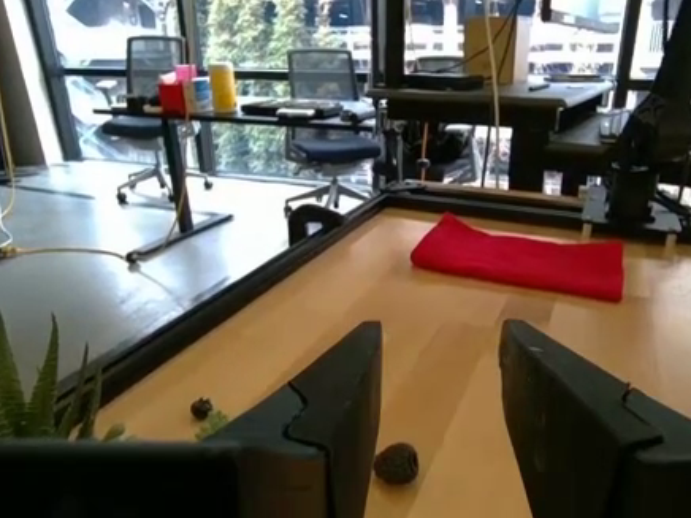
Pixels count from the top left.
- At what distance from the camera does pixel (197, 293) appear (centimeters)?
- Pixel (197, 293) sits about 244.9 cm away.
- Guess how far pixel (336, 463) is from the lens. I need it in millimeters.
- 64 mm or so.
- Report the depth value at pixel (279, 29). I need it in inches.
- Close to 138.7 in.
